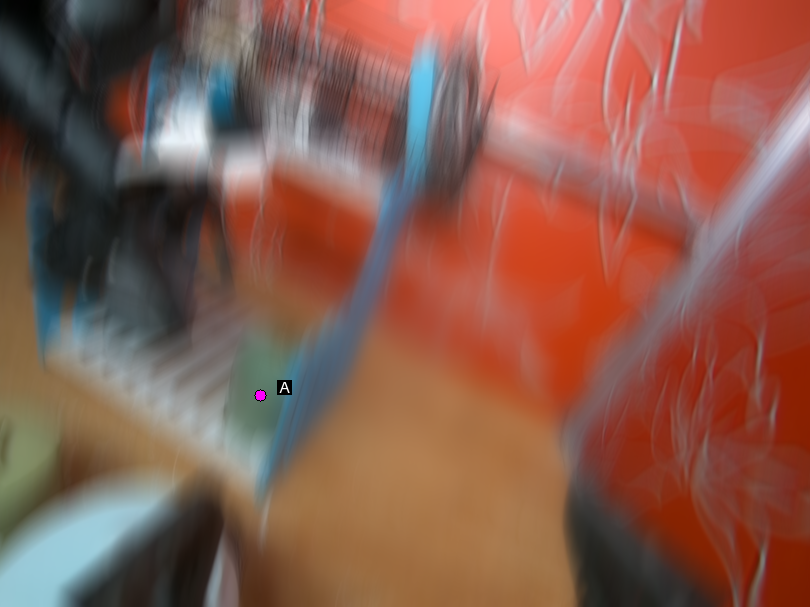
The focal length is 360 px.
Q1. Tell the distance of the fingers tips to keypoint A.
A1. about 278 millimeters

